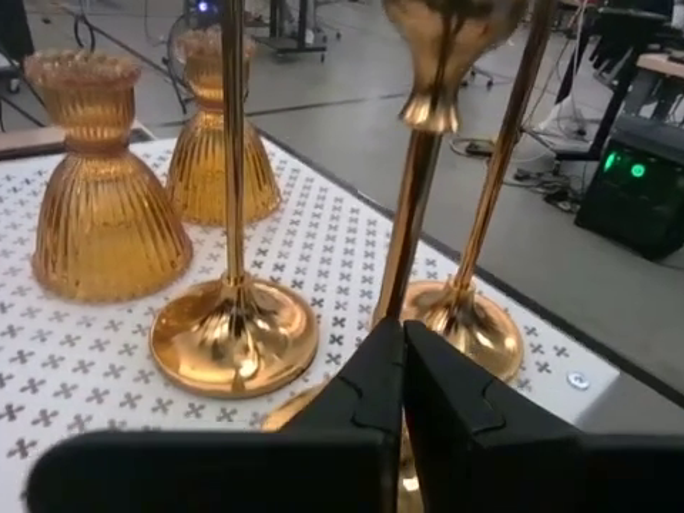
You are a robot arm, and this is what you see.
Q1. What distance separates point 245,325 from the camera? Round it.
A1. 18 centimeters

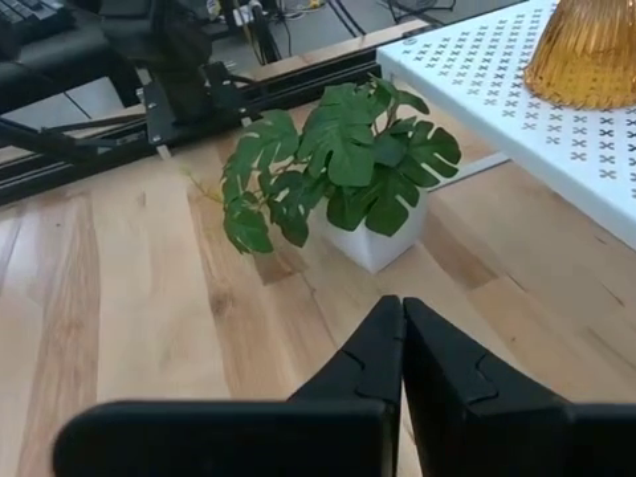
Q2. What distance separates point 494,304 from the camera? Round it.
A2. 29 centimeters

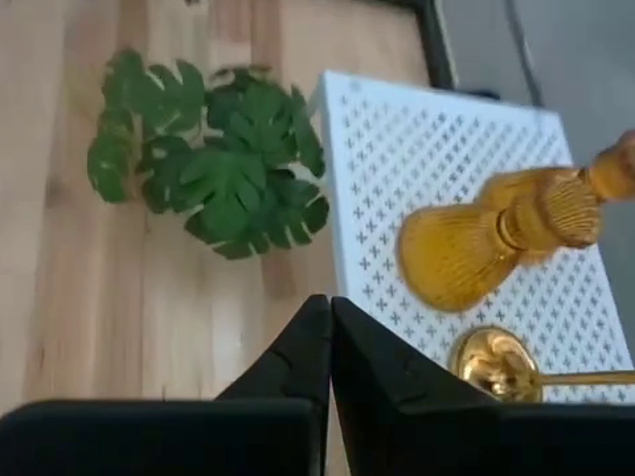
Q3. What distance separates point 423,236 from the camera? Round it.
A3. 26 centimeters

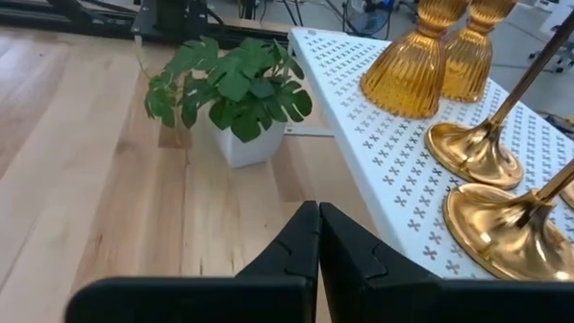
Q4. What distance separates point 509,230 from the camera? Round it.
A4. 16 centimeters

